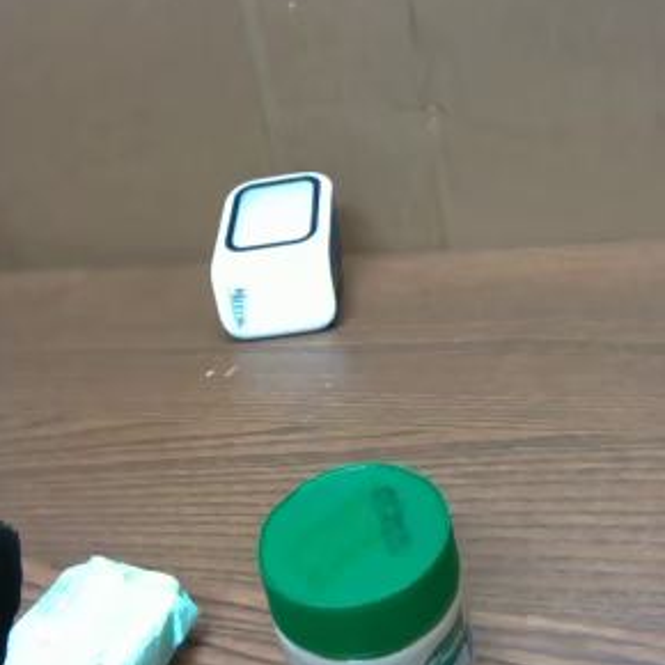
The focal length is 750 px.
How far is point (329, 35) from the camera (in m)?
0.601
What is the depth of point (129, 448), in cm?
46.0
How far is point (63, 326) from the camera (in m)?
0.650
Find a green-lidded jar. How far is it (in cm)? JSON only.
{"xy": [358, 542], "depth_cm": 24.1}
